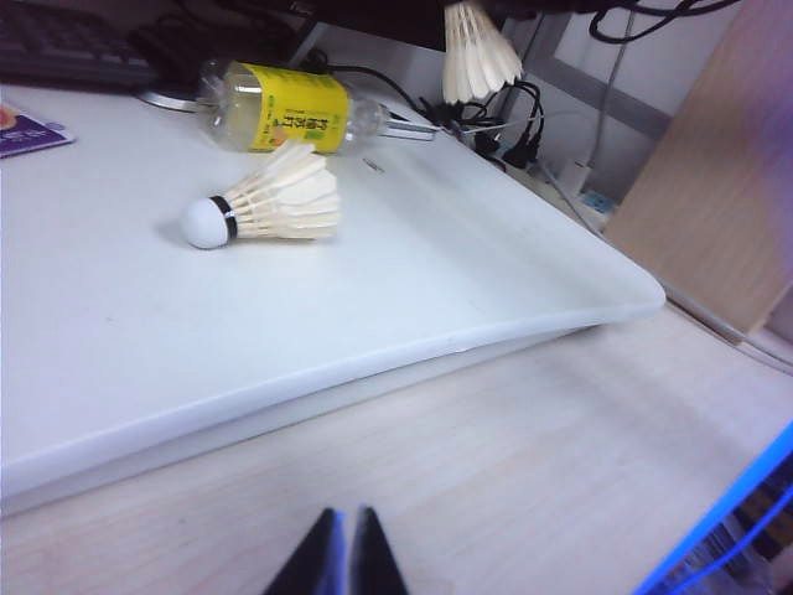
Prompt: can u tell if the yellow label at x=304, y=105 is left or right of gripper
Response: left

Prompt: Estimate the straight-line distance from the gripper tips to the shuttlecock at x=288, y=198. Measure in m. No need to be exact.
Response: 0.26

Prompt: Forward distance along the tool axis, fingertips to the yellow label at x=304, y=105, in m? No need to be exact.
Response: 0.40

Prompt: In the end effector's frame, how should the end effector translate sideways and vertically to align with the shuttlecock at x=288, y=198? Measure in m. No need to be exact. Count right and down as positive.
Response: [-0.06, 0.03]

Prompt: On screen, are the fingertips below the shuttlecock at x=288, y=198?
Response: yes

